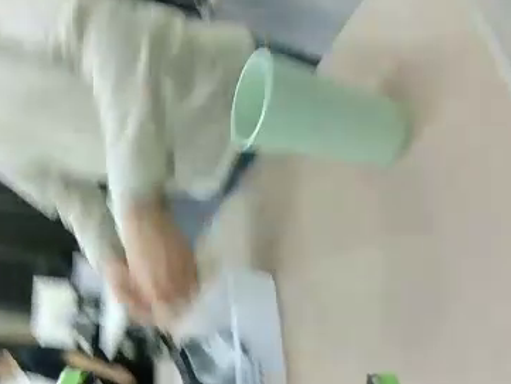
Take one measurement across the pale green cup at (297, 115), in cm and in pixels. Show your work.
Real span ≈ 16.0 cm
Opposite edges: (235, 91), (399, 155)
Apparent span = √((399 − 235)² + (155 − 91)²) = 176 px
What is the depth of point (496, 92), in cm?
33.4
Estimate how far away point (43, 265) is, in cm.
512.1
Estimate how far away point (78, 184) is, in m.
0.923
